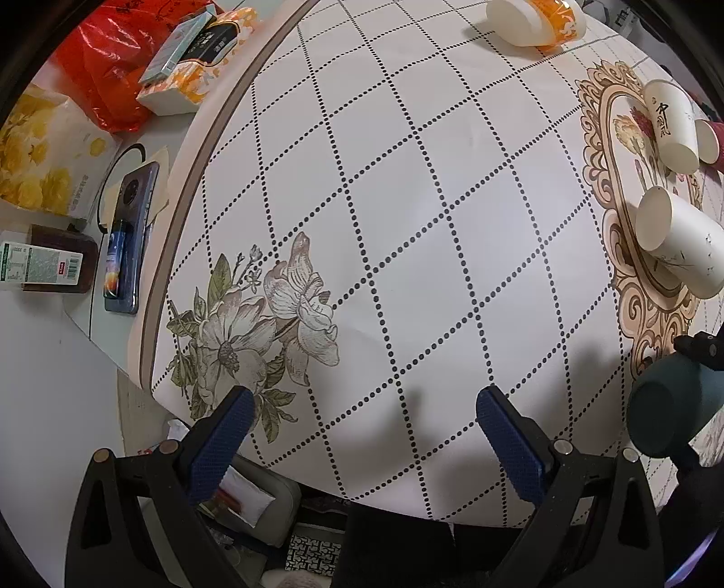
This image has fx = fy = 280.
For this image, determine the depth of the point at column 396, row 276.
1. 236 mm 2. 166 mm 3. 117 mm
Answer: 2
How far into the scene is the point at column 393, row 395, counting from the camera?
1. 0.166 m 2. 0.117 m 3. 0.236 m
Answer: 1
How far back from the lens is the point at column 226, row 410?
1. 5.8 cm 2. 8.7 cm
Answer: 2
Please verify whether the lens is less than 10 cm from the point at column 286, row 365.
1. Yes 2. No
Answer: 2
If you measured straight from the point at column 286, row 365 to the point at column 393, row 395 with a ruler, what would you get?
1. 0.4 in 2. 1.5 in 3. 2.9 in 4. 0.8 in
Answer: 3
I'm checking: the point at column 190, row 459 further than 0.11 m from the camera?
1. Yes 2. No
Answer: 2
